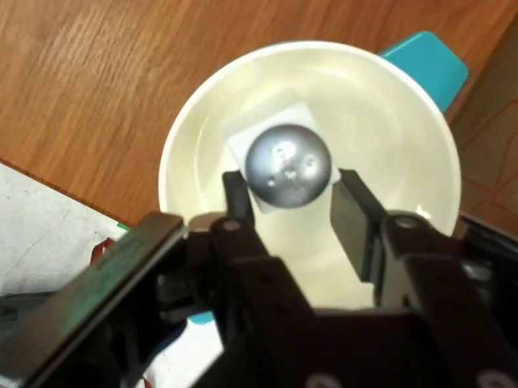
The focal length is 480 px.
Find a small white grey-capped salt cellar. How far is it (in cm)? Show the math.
Position in the image: (290, 166)
Endpoints: (266, 130), (309, 202)
Apparent size = √((309 - 266)² + (202 - 130)²) = 84 px
Real size ≈ 2.8 cm
Distance from the camera = focal length · real size / apparent size = 480 · 2.8 / 84 = 16.0 cm
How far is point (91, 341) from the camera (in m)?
0.09
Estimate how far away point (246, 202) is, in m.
0.14
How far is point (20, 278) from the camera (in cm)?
106.6
